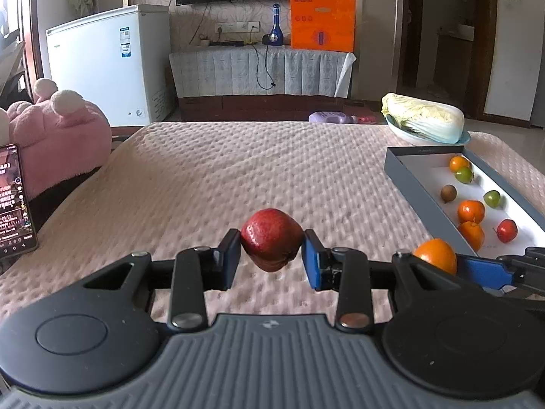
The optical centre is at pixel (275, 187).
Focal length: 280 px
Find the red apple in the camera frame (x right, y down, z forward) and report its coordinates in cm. (0.0, 3.4, 13.5)
